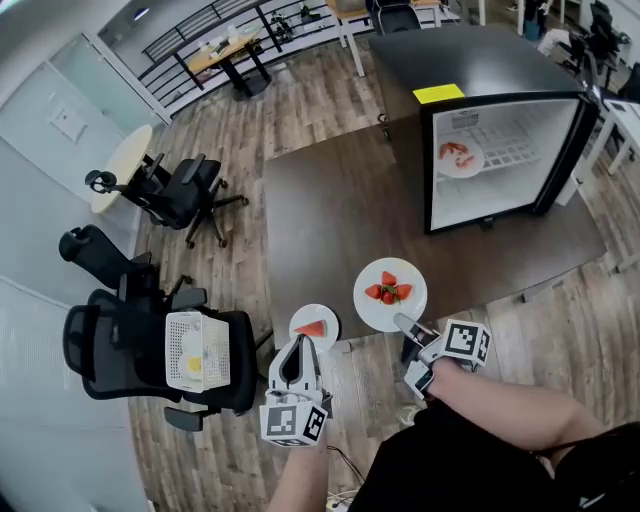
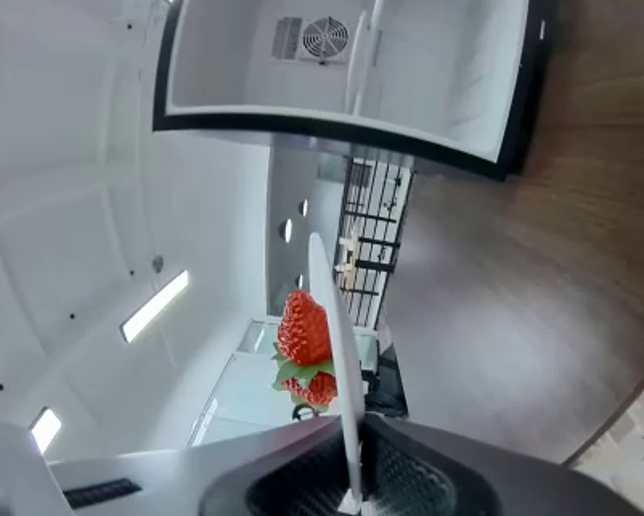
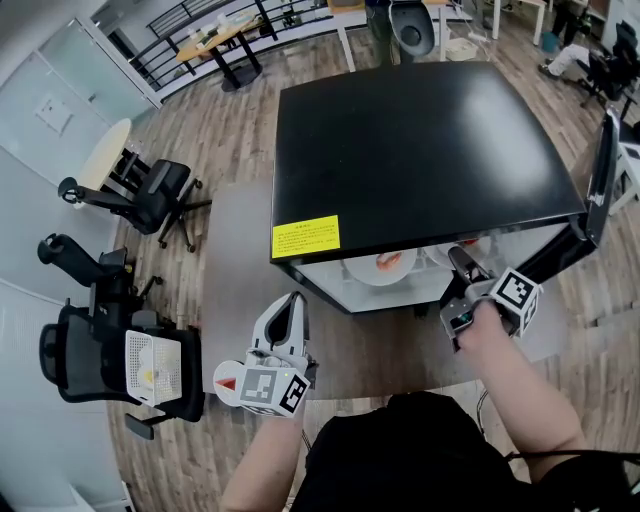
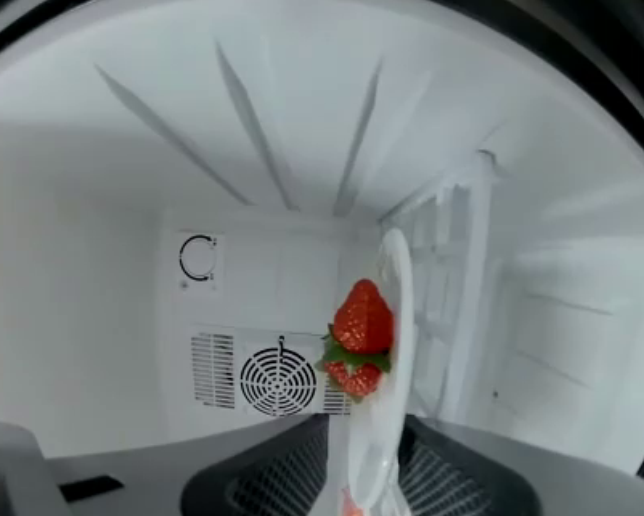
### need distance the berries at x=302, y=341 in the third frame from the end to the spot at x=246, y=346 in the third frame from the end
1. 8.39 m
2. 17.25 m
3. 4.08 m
3

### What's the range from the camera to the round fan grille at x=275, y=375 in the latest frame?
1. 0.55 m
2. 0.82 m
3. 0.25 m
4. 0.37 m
3

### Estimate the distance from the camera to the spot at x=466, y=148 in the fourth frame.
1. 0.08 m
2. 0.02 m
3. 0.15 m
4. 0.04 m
1

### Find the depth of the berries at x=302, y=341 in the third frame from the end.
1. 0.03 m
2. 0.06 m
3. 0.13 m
3

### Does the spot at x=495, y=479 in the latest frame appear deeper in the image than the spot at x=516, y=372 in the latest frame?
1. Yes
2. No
2

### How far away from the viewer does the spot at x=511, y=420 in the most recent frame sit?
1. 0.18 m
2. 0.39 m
1

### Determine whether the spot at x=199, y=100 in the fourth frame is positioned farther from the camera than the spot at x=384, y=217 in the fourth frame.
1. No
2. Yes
1

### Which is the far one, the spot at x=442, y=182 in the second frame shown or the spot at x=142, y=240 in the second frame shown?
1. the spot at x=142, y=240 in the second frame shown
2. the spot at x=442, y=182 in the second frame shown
1

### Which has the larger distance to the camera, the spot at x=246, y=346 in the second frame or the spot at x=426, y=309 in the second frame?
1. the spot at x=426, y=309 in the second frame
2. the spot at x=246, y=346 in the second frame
2

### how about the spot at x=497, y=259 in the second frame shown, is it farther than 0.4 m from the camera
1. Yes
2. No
2

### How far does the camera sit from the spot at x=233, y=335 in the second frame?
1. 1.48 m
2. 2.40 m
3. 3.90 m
3

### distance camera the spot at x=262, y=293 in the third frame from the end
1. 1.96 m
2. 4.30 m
2

